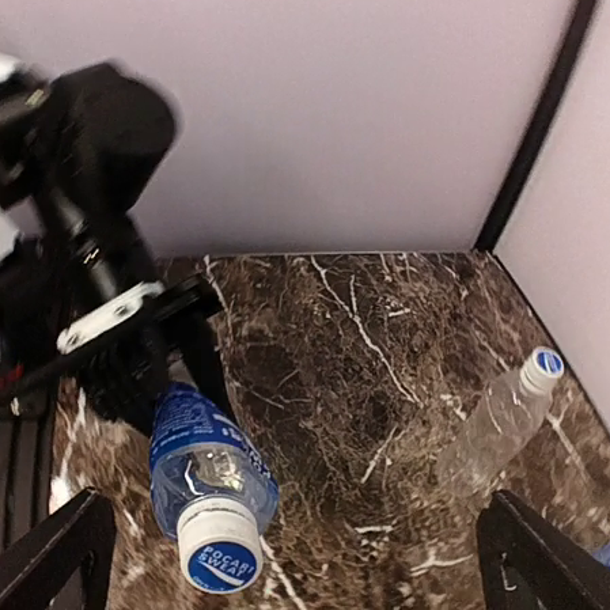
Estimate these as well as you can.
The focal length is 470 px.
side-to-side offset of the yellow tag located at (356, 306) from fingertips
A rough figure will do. not in frame
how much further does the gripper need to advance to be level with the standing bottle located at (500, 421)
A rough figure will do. about 21 cm
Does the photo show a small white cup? no
